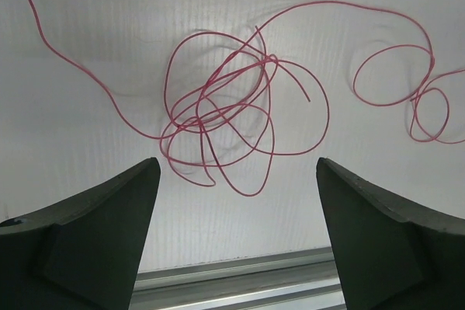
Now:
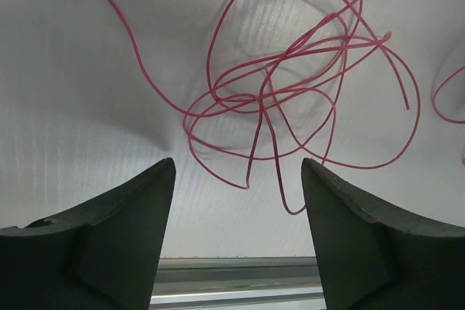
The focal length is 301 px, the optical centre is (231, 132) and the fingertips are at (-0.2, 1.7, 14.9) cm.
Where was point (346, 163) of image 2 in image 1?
[287, 153]
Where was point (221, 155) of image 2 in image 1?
[196, 169]
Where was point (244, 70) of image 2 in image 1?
[193, 101]
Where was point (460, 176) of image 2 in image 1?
[410, 150]
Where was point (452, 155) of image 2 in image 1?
[396, 133]
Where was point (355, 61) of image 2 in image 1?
[270, 78]
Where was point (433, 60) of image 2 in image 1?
[339, 63]
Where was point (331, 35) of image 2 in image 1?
[248, 64]
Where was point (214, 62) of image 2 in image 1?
[170, 101]
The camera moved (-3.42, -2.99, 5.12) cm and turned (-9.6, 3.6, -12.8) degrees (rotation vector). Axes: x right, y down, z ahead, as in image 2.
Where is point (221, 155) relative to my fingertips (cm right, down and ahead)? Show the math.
Same point in image 1: (196, 169)
Lens distortion: small
Corrected for the turn = (196, 169) rotated by (9.6, -3.6, 12.8) degrees = (175, 108)
Parallax in y = 108 - 155 = -47 px
Pixels from centre = 108 - 132 = -24 px
Depth = (focal length * move down - pixels from centre * move ahead) / parallax = (301 * (-2.99) - (-24) * 5.12) / (-47) = (-899.99 - (-122.88)) / (-47) = -777.11 / (-47) = 16.5 cm
Right of the camera = (x - centre x) * depth / focal length = (221 - 231) * 16.5 / 301 = -0.5 cm
Down from the camera = (y - centre y) * depth / focal length = (155 - 132) * 16.5 / 301 = 1.3 cm
Offset = (right, down, depth) - fingertips = (-0.5, 1.3, 16.5) - (-0.2, 1.7, 14.9) = (-0.3, -0.4, 1.6) cm
Between the fingers? maybe
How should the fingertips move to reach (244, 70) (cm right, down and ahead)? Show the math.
Same point in image 1: (193, 101)
Lens distortion: small
Corrected for the turn = (193, 101) rotated by (9.6, -3.6, 12.8) degrees = (186, 38)
Parallax in x = 186 - 244 = -58 px
Pixels from centre = 186 - 231 = -45 px
Depth = (focal length * move right - pixels from centre * move ahead) / parallax = (301 * (-3.42) - (-45) * 5.12) / (-58) = (-1029.42 - (-230.4)) / (-58) = -799.02 / (-58) = 13.8 cm
Right of the camera = (x - centre x) * depth / focal length = (244 - 231) * 13.8 / 301 = 0.6 cm
Down from the camera = (y - centre y) * depth / focal length = (70 - 132) * 13.8 / 301 = -2.8 cm
Offset = (right, down, depth) - fingertips = (0.6, -2.8, 13.8) - (-0.2, 1.7, 14.9) = (0.8, -4.5, -1.1) cm
Between the fingers? no
